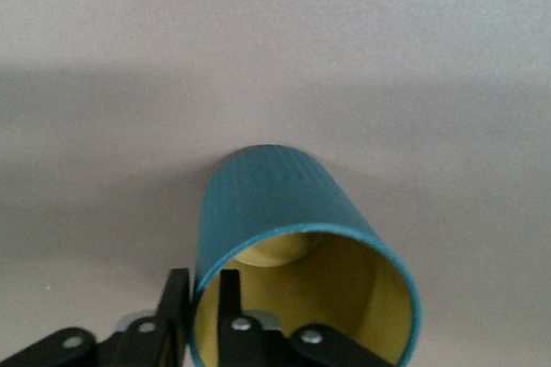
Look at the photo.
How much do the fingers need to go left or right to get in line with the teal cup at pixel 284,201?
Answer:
3.0 cm right
